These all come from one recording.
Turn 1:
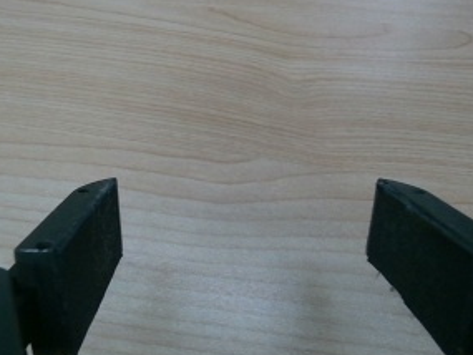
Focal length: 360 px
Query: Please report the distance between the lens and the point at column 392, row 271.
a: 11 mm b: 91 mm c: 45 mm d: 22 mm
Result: b
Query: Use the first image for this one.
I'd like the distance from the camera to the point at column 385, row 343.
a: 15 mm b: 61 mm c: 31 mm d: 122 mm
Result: d
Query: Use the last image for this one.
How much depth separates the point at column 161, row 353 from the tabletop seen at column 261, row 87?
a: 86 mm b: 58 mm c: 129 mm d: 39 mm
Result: b
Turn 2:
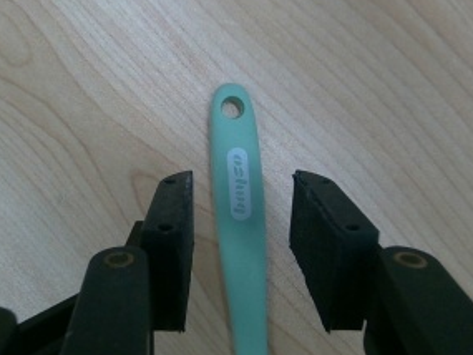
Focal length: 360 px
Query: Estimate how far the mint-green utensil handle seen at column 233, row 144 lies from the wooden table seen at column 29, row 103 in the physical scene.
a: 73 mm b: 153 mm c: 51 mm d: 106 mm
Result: a
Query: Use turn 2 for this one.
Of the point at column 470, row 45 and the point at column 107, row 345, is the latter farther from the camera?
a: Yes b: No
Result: b
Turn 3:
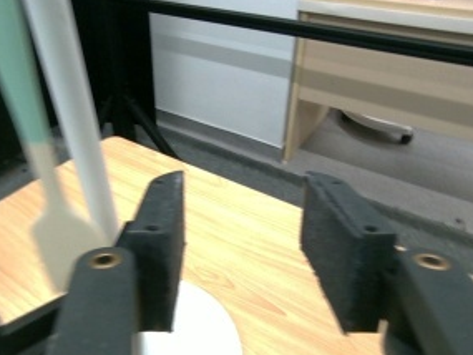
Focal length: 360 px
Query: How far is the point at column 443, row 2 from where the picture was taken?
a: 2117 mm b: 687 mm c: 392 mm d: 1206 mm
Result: d
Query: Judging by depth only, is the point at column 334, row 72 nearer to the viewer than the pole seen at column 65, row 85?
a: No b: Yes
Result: a
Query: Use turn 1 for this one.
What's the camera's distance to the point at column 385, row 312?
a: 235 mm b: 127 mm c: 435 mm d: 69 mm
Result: b
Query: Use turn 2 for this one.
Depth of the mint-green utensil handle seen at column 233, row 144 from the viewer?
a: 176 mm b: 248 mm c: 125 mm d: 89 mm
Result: c
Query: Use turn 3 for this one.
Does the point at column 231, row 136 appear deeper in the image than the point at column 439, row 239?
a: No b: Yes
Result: b
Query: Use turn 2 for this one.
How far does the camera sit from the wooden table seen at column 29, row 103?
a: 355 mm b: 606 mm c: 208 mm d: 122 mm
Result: d
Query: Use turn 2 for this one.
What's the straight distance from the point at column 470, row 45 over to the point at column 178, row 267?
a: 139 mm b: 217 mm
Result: a
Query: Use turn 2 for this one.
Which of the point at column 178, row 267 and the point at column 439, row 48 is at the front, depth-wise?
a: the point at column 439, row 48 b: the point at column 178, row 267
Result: b
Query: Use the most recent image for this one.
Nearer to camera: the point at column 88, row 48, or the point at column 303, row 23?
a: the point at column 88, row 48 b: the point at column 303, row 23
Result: b
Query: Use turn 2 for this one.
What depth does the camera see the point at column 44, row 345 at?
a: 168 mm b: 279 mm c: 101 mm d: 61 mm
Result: d
